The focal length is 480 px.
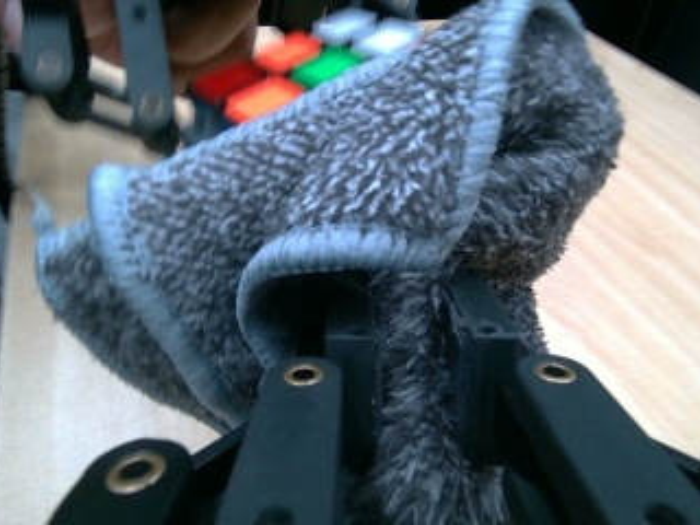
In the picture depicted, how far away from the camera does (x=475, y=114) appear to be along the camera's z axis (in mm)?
78

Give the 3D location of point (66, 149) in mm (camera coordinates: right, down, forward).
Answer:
(-179, -71, 304)

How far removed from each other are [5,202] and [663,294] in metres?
0.380

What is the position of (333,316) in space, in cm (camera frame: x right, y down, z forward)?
(-0.3, 0.9, 7.8)

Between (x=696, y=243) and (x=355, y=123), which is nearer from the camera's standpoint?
(x=355, y=123)

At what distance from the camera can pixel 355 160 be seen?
0.257 ft

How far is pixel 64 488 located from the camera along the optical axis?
0.561 feet

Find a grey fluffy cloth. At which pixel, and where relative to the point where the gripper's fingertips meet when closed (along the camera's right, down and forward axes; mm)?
(337, 219), offset (-14, -13, -37)

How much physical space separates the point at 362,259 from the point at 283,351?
0.079ft

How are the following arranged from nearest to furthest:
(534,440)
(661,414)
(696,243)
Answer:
(534,440)
(661,414)
(696,243)

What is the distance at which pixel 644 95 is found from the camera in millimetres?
462

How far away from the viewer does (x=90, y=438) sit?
18.4 cm

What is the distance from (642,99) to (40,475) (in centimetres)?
54.0

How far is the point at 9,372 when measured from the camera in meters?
0.198

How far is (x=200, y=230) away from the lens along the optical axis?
0.266 ft

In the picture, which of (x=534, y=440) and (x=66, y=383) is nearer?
(x=534, y=440)

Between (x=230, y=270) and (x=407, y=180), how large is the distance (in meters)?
0.034

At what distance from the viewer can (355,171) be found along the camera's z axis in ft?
0.255

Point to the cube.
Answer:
(302, 57)
